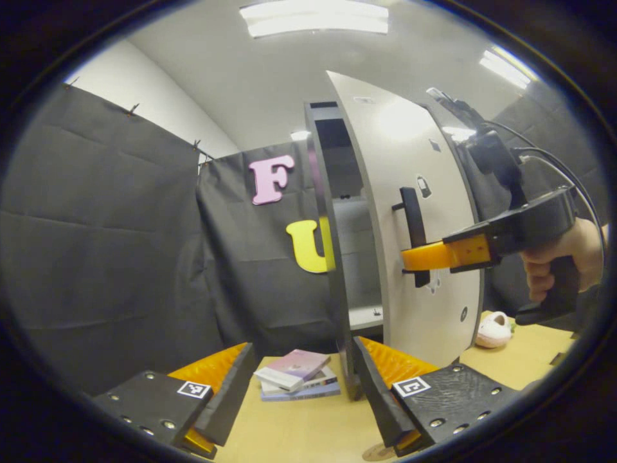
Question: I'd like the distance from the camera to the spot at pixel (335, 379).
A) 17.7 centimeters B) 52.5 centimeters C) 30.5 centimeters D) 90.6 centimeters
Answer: B

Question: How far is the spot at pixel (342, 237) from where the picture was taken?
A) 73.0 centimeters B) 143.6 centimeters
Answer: A

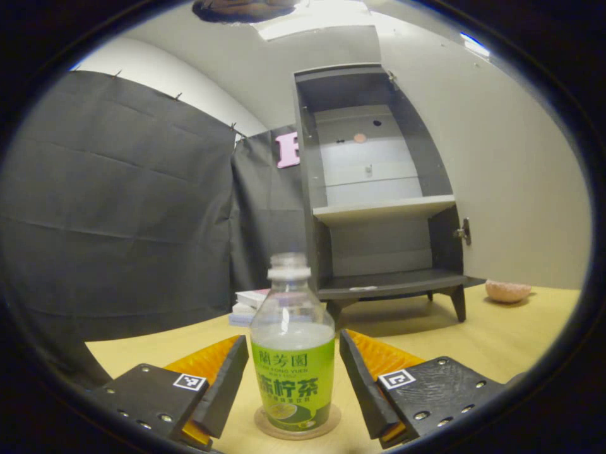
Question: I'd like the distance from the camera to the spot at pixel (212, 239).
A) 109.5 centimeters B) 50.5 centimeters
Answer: A

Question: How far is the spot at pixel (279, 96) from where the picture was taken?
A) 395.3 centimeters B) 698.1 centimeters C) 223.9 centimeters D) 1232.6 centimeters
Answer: C

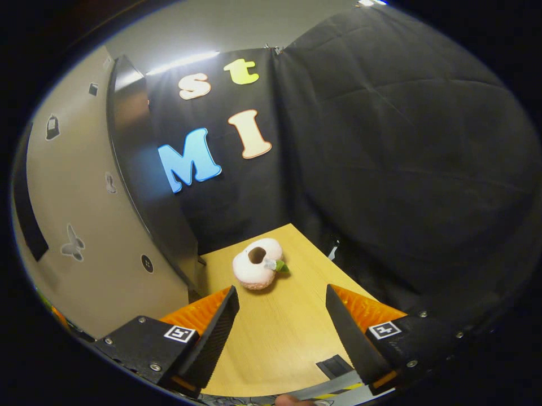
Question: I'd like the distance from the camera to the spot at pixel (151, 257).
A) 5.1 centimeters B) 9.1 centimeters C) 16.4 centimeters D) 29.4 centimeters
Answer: D

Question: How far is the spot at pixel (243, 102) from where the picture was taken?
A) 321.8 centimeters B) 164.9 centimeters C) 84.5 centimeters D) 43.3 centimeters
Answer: C

